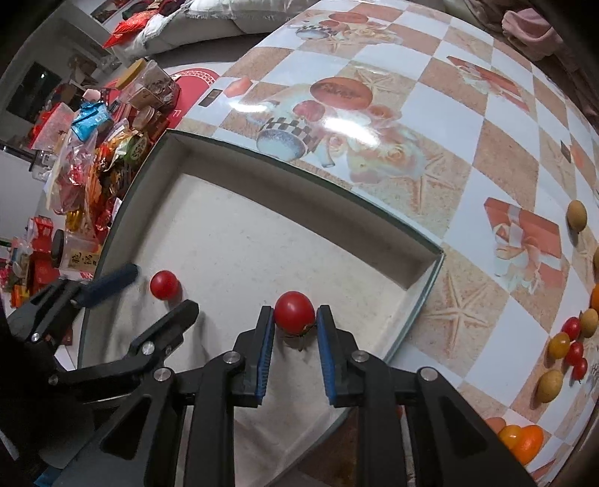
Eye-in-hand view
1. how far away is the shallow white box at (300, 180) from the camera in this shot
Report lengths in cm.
12.0 centimeters
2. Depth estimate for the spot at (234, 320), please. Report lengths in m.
0.141 meters
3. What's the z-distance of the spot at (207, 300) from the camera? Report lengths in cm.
14.8 centimeters
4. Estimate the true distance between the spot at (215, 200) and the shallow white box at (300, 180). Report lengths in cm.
7.3 centimeters
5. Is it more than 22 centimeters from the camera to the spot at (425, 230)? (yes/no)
No
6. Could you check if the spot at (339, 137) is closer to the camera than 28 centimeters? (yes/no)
Yes
